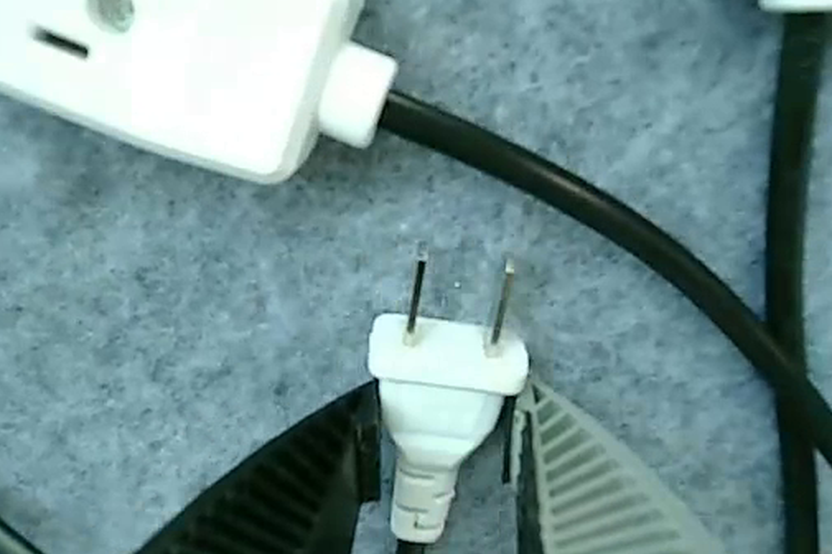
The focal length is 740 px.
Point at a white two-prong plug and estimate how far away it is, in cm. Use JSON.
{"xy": [448, 366], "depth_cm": 11.2}
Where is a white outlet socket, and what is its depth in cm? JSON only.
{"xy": [126, 12], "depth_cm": 8.7}
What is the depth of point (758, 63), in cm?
10.2
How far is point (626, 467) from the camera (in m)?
0.102
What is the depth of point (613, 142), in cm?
10.7
